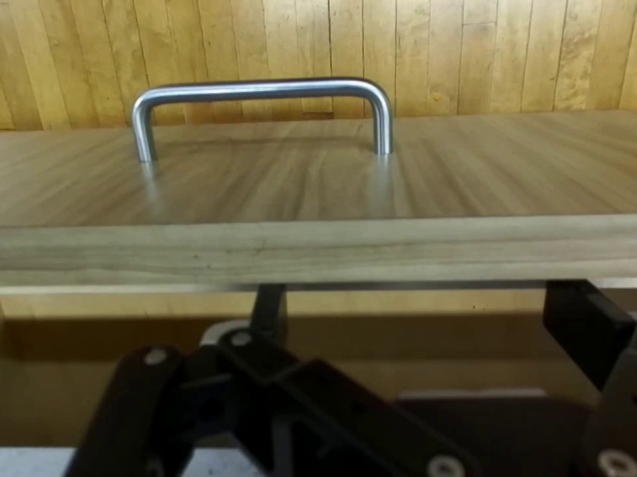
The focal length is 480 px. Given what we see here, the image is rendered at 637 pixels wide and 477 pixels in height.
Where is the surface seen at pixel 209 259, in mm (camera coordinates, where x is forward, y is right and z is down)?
(147, -33, 6)

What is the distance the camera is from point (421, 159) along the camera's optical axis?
192 millimetres

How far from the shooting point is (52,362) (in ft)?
0.99

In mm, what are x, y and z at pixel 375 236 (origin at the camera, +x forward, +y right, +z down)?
(141, 17, 0)

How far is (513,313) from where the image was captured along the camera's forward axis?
266mm

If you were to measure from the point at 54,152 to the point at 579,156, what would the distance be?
23.2cm

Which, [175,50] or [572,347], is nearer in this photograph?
[572,347]

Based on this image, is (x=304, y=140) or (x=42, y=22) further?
(x=42, y=22)

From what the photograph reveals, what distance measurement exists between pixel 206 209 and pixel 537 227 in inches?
3.92

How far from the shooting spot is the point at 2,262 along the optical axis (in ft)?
0.50

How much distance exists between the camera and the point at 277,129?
254 millimetres

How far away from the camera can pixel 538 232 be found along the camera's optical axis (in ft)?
0.45

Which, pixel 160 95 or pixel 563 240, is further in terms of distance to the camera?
pixel 160 95

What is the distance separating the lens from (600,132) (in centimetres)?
21.4

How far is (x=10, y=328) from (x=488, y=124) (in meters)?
0.30

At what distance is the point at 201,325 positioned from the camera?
28.2 centimetres

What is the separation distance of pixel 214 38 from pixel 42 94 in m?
0.36

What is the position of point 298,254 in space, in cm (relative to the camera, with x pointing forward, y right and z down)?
(14.5, -0.6, 0.5)

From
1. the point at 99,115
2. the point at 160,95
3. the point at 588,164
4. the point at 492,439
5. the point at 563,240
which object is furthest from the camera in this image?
the point at 99,115

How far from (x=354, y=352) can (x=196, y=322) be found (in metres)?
0.09

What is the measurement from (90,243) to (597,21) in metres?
0.95

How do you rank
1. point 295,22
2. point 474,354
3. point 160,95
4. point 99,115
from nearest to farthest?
point 160,95
point 474,354
point 295,22
point 99,115

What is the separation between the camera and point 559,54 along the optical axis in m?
0.85
